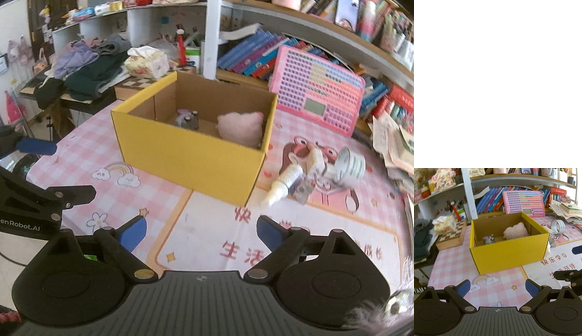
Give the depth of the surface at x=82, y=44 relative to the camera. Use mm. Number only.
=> 527
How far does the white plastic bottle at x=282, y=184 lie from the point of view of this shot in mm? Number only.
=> 305
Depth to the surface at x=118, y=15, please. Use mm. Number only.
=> 808
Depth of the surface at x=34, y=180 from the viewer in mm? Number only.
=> 310
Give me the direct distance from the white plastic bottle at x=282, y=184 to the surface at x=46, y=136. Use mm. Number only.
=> 2176
